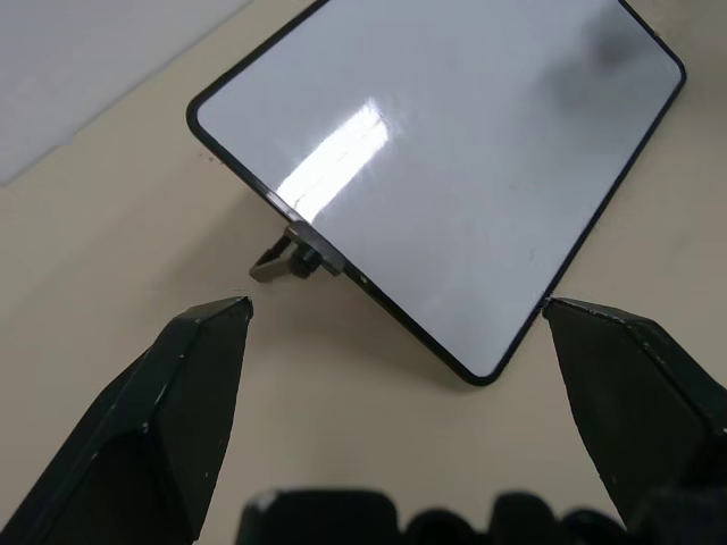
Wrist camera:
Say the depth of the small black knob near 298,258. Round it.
Somewhere near 0.20 m.
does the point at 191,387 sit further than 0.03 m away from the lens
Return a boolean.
true
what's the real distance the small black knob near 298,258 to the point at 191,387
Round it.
~0.13 m
